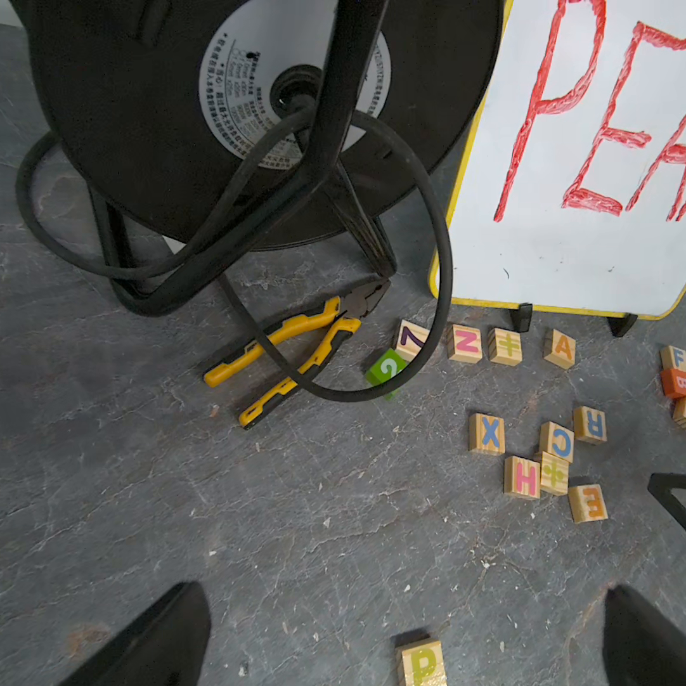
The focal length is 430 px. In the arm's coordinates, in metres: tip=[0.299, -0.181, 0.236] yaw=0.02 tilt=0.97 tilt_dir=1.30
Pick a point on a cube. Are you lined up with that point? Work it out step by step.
Cube: pixel (555, 434)
Where the gripper would land if lowered vertically: (273, 591)
Gap right in the picture ≈ 0.243 m
Gap up in the picture ≈ 0.124 m
Picture right, in the arm's axes = (cos(yaw), sin(yaw)) = (cos(0.02), sin(0.02)) = (1.000, 0.020)
Picture up, in the arm's axes = (-sin(yaw), cos(yaw)) = (-0.020, 1.000)
Move = gap right × picture right + gap up × picture up = 0.243 × (1.000, 0.020) + 0.124 × (-0.020, 1.000) = (0.241, 0.129) m
Target = tip + move = (0.299, -0.181) + (0.241, 0.129) = (0.540, -0.052) m
Length of the move = √(0.241² + 0.129²) = 0.273 m
Lined up (within 0.02 m)? 0.273 ≥ 0.02, so no
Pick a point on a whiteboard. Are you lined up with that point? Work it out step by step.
Whiteboard: pixel (575, 249)
Where the gripper would land if lowered vertically: (273, 591)
Gap right in the picture ≈ 0.243 m
Gap up in the picture ≈ 0.281 m
Picture right, in the arm's axes = (cos(yaw), sin(yaw)) = (cos(0.02), sin(0.02)) = (1.000, 0.020)
Picture up, in the arm's axes = (-sin(yaw), cos(yaw)) = (-0.020, 1.000)
Move = gap right × picture right + gap up × picture up = 0.243 × (1.000, 0.020) + 0.281 × (-0.020, 1.000) = (0.237, 0.286) m
Target = tip + move = (0.299, -0.181) + (0.237, 0.286) = (0.536, 0.105) m
Length of the move = √(0.237² + 0.286²) = 0.371 m
Lined up (within 0.02 m)? 0.371 ≥ 0.02, so no
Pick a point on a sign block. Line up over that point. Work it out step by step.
Sign block: pixel (588, 418)
Where the gripper would land if lowered vertically: (273, 591)
Gap right in the picture ≈ 0.289 m
Gap up in the picture ≈ 0.144 m
Picture right, in the arm's axes = (cos(yaw), sin(yaw)) = (cos(0.02), sin(0.02)) = (1.000, 0.020)
Picture up, in the arm's axes = (-sin(yaw), cos(yaw)) = (-0.020, 1.000)
Move = gap right × picture right + gap up × picture up = 0.289 × (1.000, 0.020) + 0.144 × (-0.020, 1.000) = (0.286, 0.150) m
Target = tip + move = (0.299, -0.181) + (0.286, 0.150) = (0.585, -0.031) m
Length of the move = √(0.286² + 0.150²) = 0.323 m
Lined up to begin with (within 0.02 m)? 0.323 ≥ 0.02, so no
